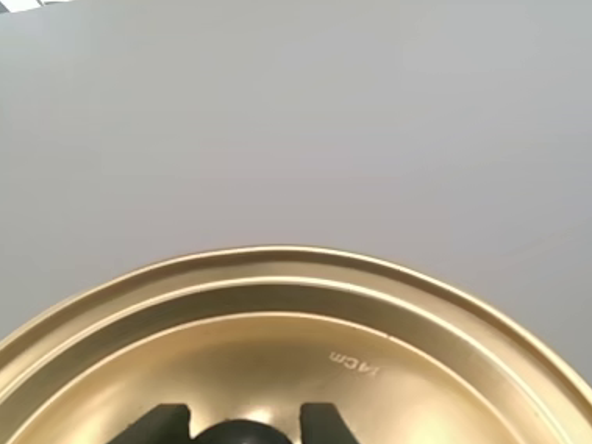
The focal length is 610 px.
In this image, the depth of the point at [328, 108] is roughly 12.4 inches.
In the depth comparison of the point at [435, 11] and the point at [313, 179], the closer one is the point at [313, 179].
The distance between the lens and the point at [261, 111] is 12.6 inches.
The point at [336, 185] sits 11.2 inches from the camera.
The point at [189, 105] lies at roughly 13.0 inches from the camera.
